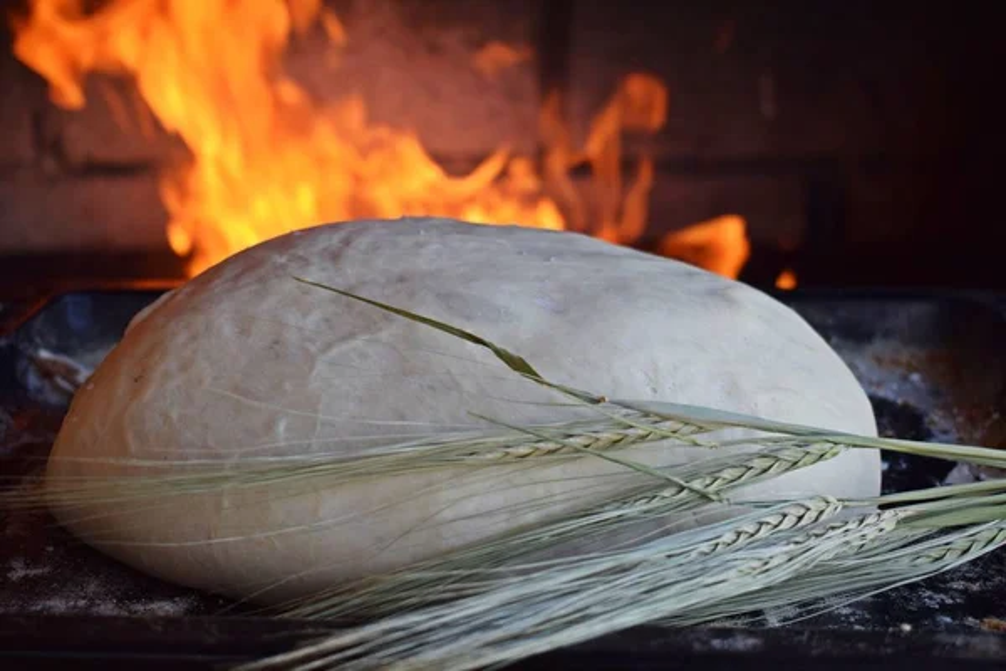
camera range to the spot at pixel (770, 331) (centimeters): 55.0
depth diff the spot at pixel (304, 438) - the spot at pixel (589, 571) (centimeters): 7.0
the bread dough camera range (centimeters): 51.4
the spot at pixel (475, 418) z distance from camera (centimeters): 50.5
the spot at pixel (770, 331) / the bread dough at (411, 386) distance (centimeters): 12.6
